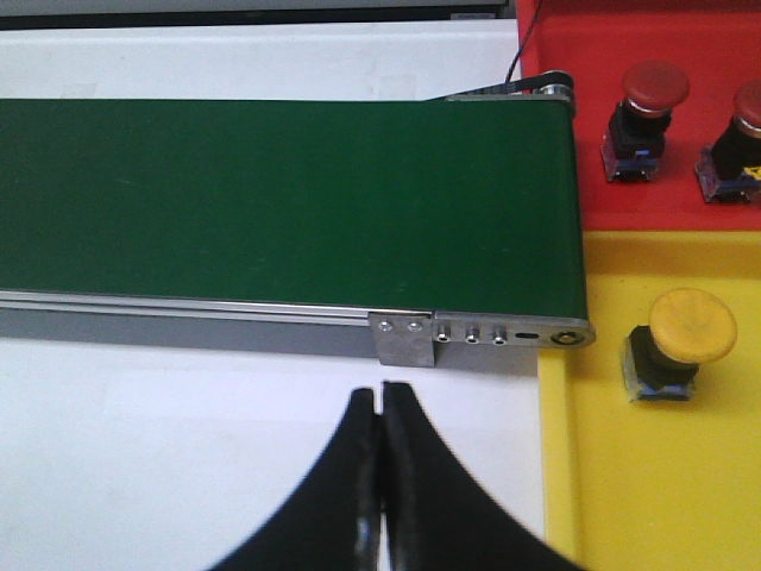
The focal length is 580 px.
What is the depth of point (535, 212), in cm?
32.4
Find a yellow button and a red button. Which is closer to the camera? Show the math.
Yellow button: pixel (693, 327), depth ≈ 27.4 cm
Red button: pixel (656, 86), depth ≈ 35.0 cm
Depths: 27.4 < 35.0
Closer: yellow button
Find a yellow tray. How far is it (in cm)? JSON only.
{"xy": [654, 482], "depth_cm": 31.1}
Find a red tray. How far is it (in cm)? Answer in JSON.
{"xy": [590, 38], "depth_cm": 48.6}
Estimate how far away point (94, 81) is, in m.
0.529
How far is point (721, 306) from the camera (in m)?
0.278
